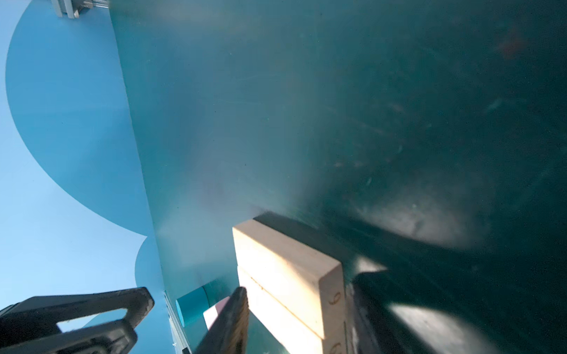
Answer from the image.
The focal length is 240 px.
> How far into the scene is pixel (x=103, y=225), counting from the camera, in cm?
Somewhere near 59.9 cm.
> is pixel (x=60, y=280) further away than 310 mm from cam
yep
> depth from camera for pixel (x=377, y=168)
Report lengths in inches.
It's about 3.0 in away.
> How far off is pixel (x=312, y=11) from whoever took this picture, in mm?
The camera is 82 mm from pixel (x=312, y=11).
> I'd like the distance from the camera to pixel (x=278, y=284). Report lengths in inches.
Approximately 4.5 in.
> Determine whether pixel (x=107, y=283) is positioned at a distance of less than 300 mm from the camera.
nope
